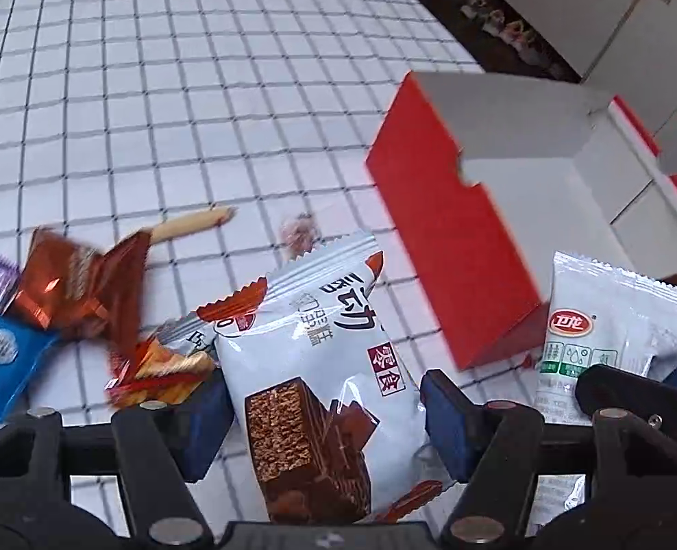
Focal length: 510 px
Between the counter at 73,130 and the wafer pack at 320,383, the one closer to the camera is the wafer pack.
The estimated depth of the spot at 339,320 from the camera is 5.6 inches.
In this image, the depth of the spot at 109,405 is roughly 10.9 inches.
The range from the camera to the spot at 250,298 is 5.7 inches.
